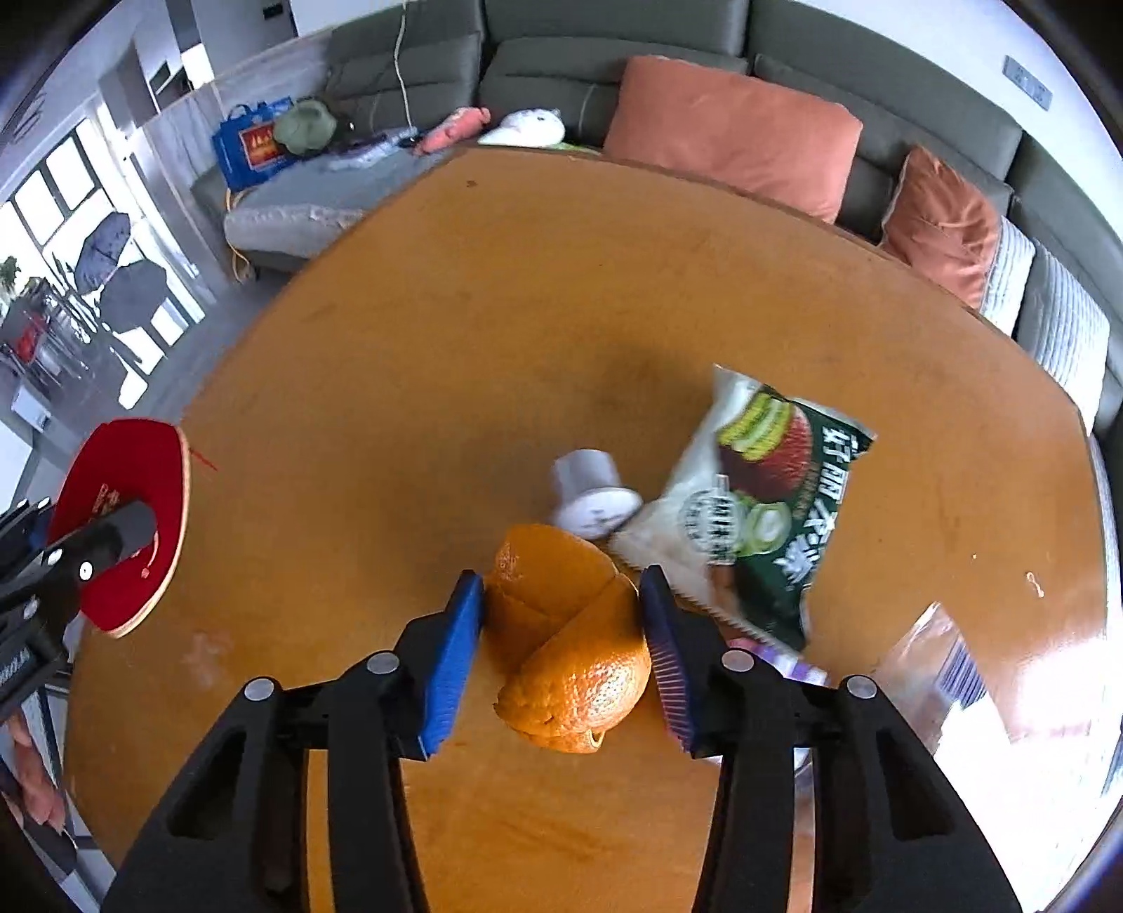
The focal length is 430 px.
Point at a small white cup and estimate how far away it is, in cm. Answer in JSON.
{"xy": [593, 492], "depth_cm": 14.8}
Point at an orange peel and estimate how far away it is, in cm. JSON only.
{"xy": [568, 633], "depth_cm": 10.3}
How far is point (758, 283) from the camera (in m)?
0.233
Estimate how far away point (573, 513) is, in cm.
15.1
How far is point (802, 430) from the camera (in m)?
0.151
